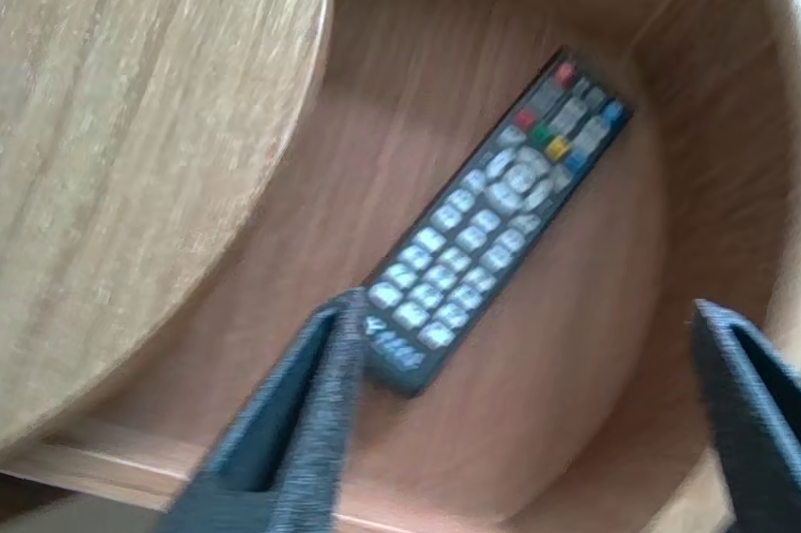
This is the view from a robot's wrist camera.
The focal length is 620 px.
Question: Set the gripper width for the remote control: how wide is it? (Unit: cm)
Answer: approximately 4.9cm

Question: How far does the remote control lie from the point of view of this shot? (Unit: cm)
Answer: approximately 27.7cm

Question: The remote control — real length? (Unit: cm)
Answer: approximately 17.7cm

